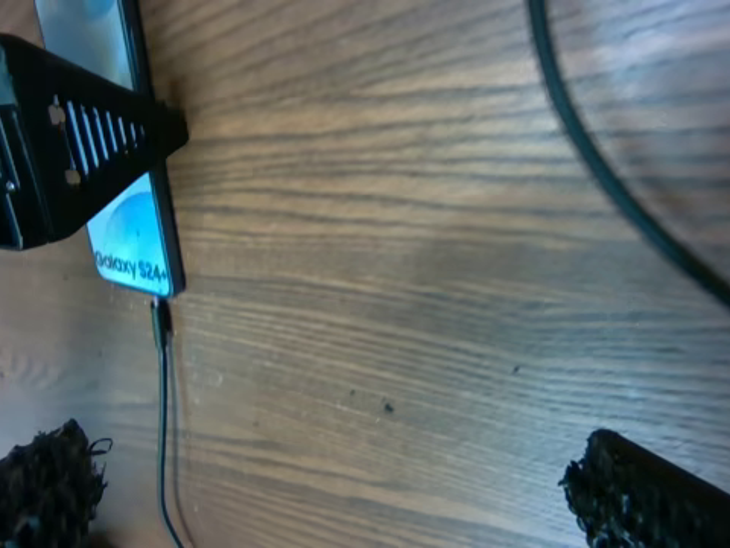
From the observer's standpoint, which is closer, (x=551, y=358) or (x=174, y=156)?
(x=551, y=358)

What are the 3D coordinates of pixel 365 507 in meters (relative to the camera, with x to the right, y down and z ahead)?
(0.000, 0.112, 0.236)

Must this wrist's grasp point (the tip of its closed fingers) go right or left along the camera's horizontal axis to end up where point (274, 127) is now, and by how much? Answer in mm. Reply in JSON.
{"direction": "left", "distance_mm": 32}

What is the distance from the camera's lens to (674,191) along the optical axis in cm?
13.1

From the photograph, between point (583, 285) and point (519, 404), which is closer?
point (583, 285)

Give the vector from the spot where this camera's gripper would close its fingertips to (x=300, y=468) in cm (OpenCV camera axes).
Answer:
(-2.9, 6.6, 15.8)

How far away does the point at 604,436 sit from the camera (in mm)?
92

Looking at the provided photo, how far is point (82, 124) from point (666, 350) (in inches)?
8.12

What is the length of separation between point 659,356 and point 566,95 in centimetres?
7.9

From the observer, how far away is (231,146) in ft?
0.693

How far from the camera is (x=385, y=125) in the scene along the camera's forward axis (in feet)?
0.556

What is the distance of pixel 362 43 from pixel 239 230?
0.100 m

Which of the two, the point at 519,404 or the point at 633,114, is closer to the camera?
the point at 633,114

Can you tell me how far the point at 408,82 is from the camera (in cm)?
16.0

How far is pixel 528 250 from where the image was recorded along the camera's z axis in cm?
15.7

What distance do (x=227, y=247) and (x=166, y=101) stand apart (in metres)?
0.073

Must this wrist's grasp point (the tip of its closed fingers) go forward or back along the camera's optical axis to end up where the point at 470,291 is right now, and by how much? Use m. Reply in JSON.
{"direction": "forward", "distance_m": 0.076}

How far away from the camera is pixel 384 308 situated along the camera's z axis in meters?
0.194

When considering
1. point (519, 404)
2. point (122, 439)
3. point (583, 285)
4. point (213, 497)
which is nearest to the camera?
point (583, 285)

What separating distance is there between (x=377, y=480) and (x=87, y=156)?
0.181 m

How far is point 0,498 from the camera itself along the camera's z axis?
0.066m

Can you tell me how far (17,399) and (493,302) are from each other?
50.1cm

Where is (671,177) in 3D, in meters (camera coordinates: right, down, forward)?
(0.080, -0.025, 0.131)

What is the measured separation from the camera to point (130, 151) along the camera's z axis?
19.1 cm

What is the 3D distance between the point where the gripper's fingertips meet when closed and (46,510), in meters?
0.051

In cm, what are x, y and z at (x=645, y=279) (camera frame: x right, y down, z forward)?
(7.9, 0.1, 14.1)

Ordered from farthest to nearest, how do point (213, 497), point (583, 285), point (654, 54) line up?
point (213, 497) → point (583, 285) → point (654, 54)
